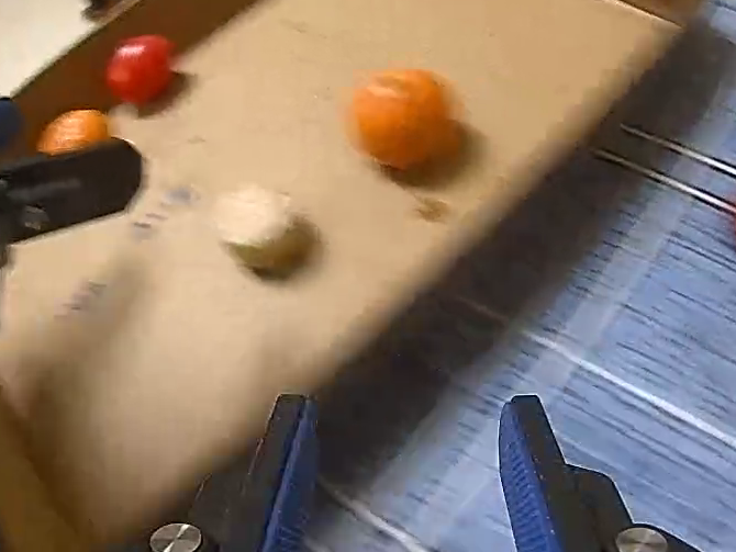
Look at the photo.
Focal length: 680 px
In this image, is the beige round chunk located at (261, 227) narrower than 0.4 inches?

No

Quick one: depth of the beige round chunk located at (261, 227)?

8.0 inches

